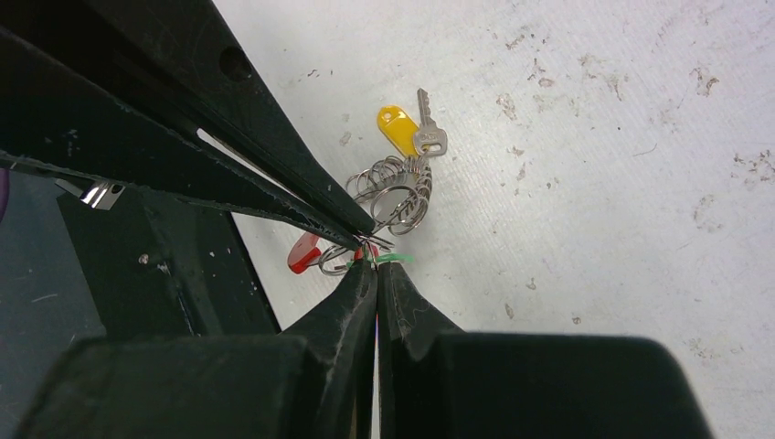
distance from camera to the yellow-tagged key at <397, 125>: 30.0cm.
the yellow-tagged key at <397, 125>_width: 2.3cm.
the yellow-tagged key at <397, 125> span: 3.7cm.
